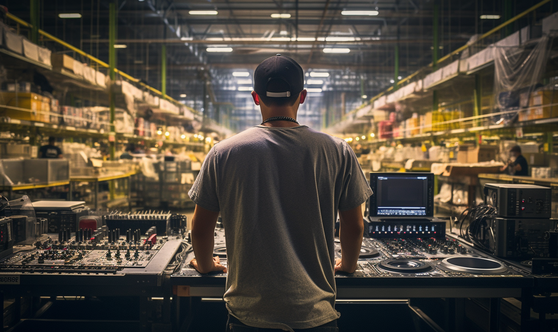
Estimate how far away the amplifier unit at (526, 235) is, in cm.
215.2
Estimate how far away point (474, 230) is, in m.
2.418
